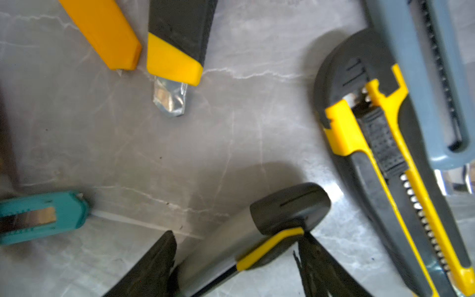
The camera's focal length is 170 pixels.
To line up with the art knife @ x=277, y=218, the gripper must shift right.
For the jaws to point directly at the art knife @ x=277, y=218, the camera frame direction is up.
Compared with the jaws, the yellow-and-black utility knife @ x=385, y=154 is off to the right.
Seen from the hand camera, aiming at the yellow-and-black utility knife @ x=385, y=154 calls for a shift up.
